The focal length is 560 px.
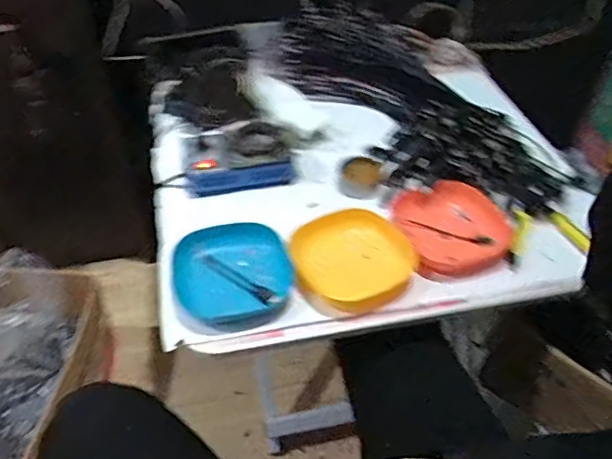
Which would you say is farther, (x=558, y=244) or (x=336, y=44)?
(x=336, y=44)

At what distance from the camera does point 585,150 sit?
1223mm

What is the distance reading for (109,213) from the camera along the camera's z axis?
1.180m

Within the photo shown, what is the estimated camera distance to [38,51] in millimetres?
893

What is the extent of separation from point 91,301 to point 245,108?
1.527 feet

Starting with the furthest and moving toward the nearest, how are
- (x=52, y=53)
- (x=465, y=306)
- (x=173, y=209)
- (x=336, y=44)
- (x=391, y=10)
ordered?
(x=391, y=10), (x=336, y=44), (x=52, y=53), (x=173, y=209), (x=465, y=306)

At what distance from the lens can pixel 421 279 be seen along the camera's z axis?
0.672 m

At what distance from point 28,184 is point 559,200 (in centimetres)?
96.2

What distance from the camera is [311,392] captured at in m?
1.119

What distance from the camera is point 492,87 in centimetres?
93.1

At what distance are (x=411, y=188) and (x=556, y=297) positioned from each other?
0.764 ft

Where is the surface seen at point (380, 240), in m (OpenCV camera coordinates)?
(0.095, 0.015, 0.705)

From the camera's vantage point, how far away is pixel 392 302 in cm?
65.3

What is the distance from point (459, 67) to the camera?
98.2cm

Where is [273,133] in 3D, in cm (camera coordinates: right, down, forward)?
(-4.7, -13.8, 79.6)

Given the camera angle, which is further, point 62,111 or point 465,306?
point 62,111

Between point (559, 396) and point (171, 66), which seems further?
point (171, 66)

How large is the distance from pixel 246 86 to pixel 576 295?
0.553m

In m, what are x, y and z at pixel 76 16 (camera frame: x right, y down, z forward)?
(-0.350, -0.325, 0.849)

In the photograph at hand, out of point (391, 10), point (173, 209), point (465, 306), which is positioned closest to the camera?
point (465, 306)

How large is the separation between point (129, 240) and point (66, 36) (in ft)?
1.602

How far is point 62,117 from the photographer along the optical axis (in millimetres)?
992

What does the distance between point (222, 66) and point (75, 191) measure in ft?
1.577
